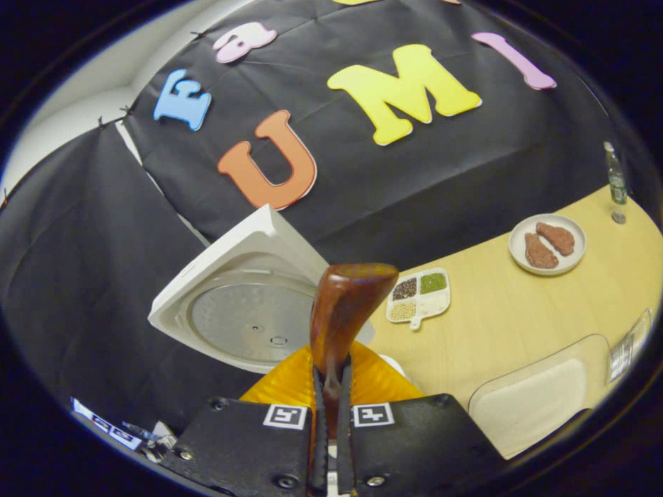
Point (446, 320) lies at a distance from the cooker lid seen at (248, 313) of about 0.40 m.
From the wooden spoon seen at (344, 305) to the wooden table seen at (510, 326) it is 0.41 m.
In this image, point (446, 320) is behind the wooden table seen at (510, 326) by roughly 0.12 m.
